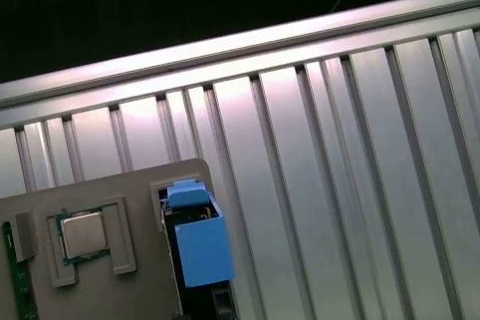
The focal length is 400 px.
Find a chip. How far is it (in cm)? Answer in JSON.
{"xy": [83, 234], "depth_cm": 30.0}
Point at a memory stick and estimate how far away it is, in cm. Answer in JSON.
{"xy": [23, 290], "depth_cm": 29.1}
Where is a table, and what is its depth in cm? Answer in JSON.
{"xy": [343, 176], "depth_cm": 32.4}
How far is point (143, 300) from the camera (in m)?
0.31
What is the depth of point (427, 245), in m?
0.32
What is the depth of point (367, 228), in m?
0.32
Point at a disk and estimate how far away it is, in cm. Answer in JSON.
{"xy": [201, 252], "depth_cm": 16.3}
